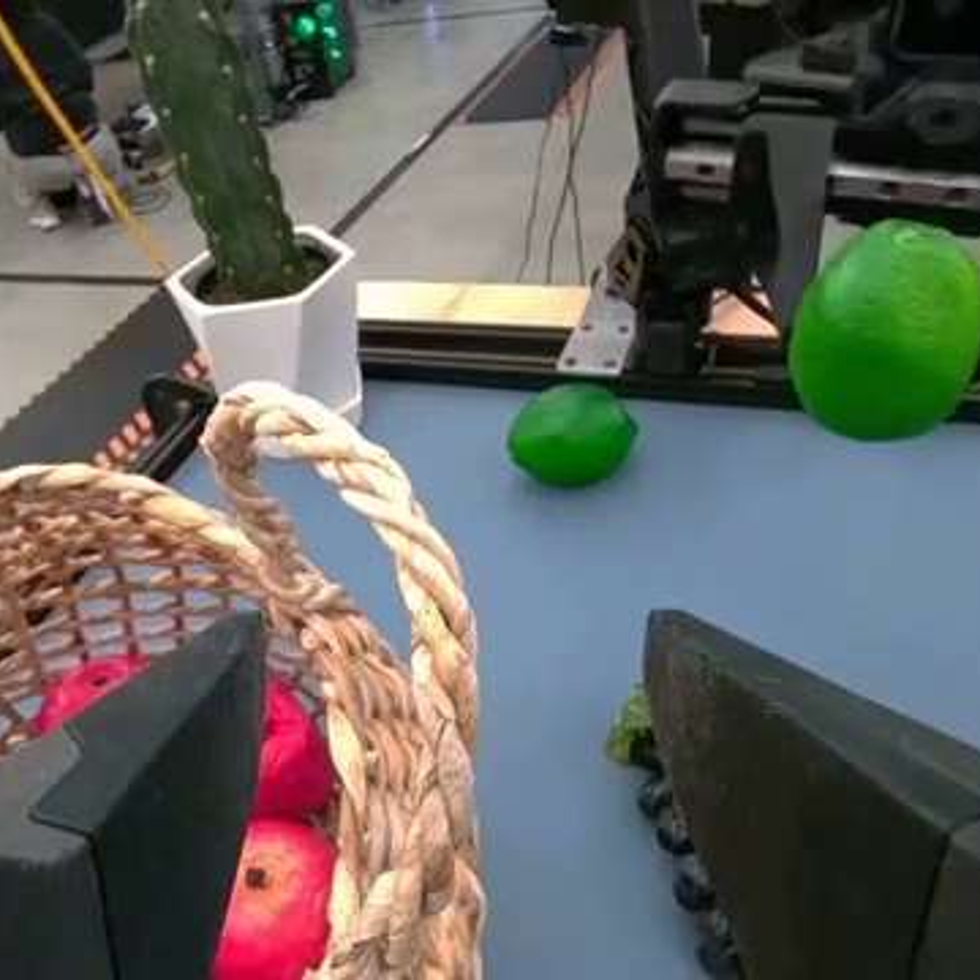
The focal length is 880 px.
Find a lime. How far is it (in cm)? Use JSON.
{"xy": [896, 300], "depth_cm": 23.5}
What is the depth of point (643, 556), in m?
0.55
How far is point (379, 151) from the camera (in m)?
3.88
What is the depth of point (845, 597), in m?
0.50
